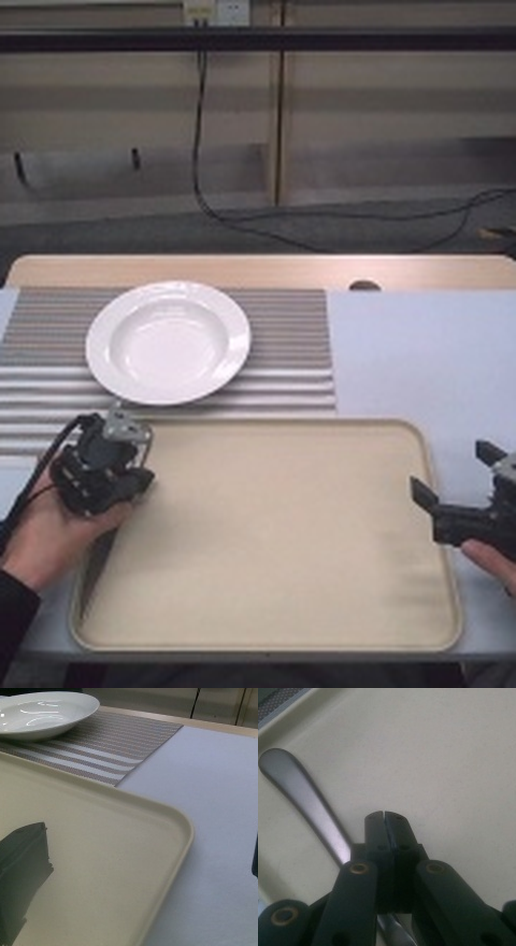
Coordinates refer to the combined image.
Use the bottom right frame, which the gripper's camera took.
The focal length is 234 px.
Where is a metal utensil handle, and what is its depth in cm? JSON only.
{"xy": [299, 793], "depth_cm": 11.9}
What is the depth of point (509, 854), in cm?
11.2
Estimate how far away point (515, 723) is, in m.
0.131
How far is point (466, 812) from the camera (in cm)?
11.8
